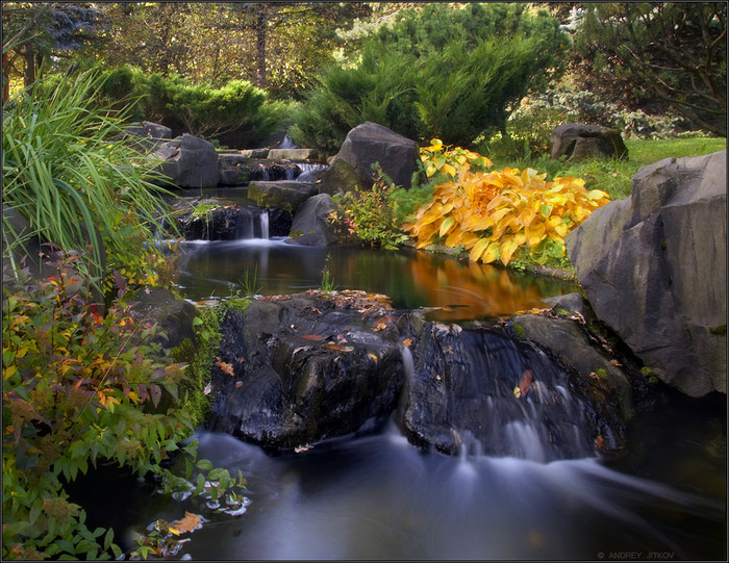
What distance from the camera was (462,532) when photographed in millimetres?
2852

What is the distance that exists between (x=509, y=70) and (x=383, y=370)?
875 centimetres

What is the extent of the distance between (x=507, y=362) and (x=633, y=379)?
1013mm

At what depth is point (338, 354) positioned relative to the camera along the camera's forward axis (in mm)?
3723

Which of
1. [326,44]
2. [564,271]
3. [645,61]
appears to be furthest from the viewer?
[326,44]

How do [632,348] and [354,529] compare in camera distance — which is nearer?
[354,529]

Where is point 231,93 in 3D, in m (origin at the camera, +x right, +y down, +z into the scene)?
(-3.01, -4.27, 13.48)

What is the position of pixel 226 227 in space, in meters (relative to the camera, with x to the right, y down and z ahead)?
(-1.85, -0.73, 7.98)

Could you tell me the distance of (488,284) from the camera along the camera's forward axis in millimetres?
5707

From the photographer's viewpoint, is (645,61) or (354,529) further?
(645,61)

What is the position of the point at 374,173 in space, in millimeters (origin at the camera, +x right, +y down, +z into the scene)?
(143, -1564, 8594)

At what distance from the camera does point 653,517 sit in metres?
2.95

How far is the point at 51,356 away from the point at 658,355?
3696mm

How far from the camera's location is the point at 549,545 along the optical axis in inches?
107

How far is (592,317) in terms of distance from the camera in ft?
15.1

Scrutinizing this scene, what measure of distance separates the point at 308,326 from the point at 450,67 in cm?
900

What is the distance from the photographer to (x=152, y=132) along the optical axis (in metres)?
11.0

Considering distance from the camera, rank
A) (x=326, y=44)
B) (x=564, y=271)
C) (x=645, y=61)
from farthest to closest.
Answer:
(x=326, y=44) > (x=645, y=61) > (x=564, y=271)

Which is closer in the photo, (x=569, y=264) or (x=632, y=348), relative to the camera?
(x=632, y=348)

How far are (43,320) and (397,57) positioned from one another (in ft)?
33.7

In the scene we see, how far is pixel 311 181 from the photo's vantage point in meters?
10.2

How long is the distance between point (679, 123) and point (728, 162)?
603 inches

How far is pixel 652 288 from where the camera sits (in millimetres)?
4016
